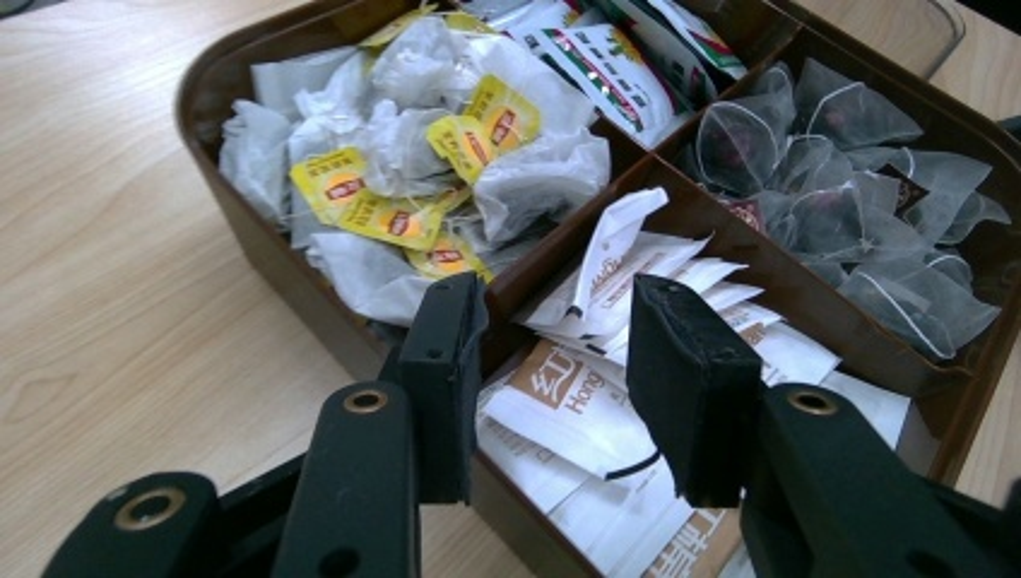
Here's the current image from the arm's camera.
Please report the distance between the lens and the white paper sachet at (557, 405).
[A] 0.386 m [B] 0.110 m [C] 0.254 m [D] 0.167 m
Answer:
D
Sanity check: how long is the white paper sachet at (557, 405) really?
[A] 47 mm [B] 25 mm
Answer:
A
